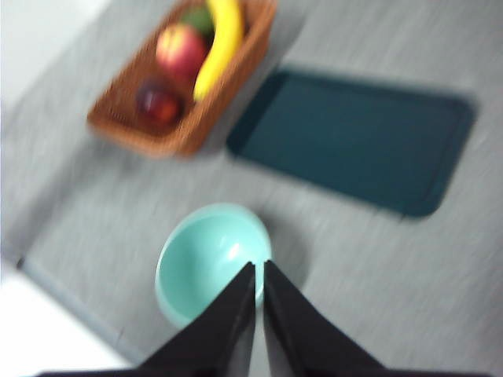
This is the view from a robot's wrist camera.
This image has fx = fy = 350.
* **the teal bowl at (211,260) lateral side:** Left
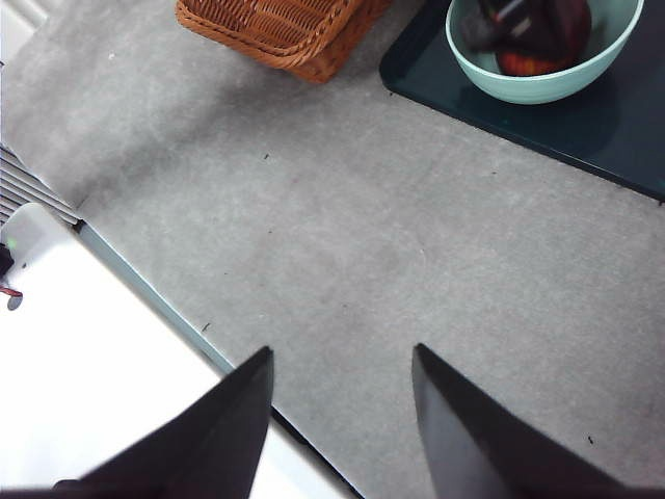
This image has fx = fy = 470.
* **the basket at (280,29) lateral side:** Left
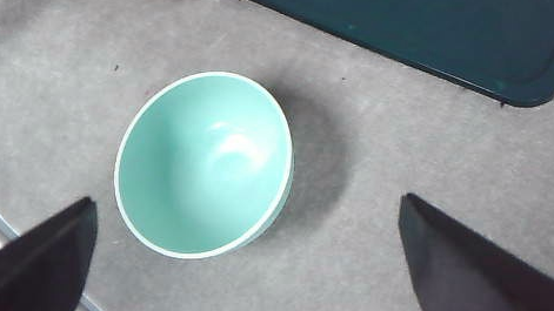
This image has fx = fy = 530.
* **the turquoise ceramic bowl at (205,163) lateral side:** Left
